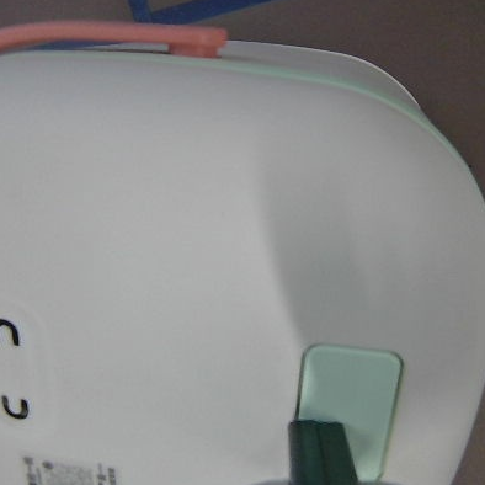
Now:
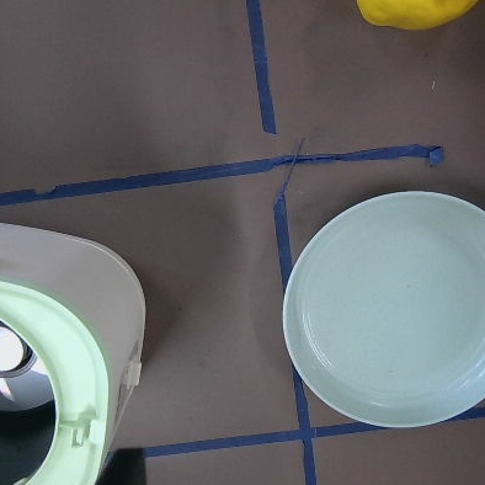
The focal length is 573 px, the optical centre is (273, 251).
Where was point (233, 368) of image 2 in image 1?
out of view
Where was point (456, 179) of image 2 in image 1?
out of view
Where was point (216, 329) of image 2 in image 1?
out of view
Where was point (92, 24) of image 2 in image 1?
out of view
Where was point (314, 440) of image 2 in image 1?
out of view
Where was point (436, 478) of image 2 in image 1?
out of view
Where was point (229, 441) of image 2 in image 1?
out of view
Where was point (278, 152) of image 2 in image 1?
out of view
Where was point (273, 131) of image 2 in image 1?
out of view
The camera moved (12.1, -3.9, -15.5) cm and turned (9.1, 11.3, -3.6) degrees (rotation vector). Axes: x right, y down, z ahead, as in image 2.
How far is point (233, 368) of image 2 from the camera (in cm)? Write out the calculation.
Same point in image 1: out of view, so can't triangulate
Estimated depth ≈ 49.0 cm
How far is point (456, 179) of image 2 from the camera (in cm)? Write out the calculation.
Same point in image 1: out of view, so can't triangulate
Estimated depth ≈ 45.4 cm
